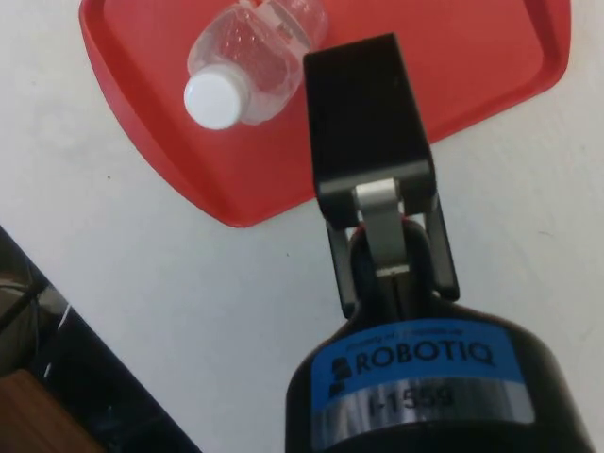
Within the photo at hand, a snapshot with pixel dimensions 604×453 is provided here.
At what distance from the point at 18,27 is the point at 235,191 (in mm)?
250

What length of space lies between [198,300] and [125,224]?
0.121 m

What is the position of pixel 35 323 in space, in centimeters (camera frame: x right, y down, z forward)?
(-62.2, 20.0, 134.1)

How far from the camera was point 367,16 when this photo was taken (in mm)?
479

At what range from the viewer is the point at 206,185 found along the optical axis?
0.572m

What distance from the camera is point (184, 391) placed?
0.751 metres

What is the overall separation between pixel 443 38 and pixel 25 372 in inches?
28.78

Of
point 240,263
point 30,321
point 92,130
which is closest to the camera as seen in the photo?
point 92,130

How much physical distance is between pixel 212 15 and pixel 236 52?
7.64 inches

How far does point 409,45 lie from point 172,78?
217mm

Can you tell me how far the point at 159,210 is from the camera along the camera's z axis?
0.615 metres

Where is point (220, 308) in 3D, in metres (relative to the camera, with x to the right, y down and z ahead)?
(-0.098, 0.083, 0.669)

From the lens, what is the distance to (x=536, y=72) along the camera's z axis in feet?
1.568

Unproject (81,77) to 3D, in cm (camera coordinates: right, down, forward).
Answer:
(-21.2, -15.2, 55.3)

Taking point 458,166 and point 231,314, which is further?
point 231,314

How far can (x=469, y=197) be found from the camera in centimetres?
54.7

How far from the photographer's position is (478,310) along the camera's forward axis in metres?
0.609

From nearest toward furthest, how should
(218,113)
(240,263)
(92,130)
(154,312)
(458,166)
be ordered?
(218,113) < (458,166) < (92,130) < (240,263) < (154,312)

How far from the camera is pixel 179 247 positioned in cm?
63.5

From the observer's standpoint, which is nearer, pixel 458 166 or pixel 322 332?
pixel 458 166

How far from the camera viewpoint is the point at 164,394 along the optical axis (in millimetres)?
761

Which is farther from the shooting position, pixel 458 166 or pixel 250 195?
pixel 250 195

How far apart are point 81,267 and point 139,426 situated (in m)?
0.394
